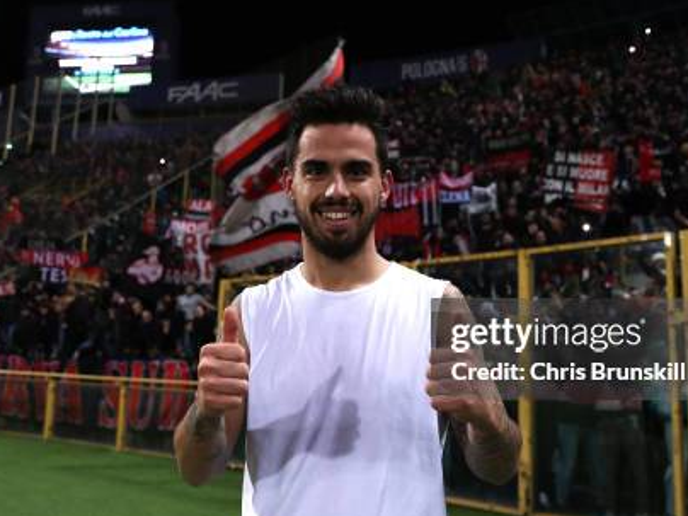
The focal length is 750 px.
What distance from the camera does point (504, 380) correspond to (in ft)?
26.6

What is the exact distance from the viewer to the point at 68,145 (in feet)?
125

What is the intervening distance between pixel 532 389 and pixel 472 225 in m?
6.06

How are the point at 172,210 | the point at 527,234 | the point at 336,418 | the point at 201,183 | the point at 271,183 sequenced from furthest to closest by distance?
the point at 201,183 → the point at 172,210 → the point at 527,234 → the point at 271,183 → the point at 336,418

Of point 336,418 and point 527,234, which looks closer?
point 336,418

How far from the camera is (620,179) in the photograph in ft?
42.5

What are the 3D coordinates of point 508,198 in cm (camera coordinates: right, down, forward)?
(322, -117, 1474)

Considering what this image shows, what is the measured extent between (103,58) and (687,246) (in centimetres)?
4905

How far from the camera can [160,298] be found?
14385 mm

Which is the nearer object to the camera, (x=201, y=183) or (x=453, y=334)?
(x=453, y=334)

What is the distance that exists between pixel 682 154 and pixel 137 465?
10319 millimetres

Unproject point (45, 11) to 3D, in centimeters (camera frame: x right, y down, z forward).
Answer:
(-2104, -1739, 5227)

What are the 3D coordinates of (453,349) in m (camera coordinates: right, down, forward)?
(0.27, 0.22, 1.86)

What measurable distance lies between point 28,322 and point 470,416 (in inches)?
626

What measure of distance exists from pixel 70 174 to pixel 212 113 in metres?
12.8

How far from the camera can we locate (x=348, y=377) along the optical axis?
6.85ft

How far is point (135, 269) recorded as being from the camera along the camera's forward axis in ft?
49.4

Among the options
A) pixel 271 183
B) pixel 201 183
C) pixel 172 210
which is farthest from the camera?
pixel 201 183

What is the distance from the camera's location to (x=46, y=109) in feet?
142

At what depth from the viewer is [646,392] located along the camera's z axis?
7556 mm

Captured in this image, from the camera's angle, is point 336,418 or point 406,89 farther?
point 406,89

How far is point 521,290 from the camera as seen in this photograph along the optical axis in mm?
8543

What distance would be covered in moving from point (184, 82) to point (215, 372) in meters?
46.5
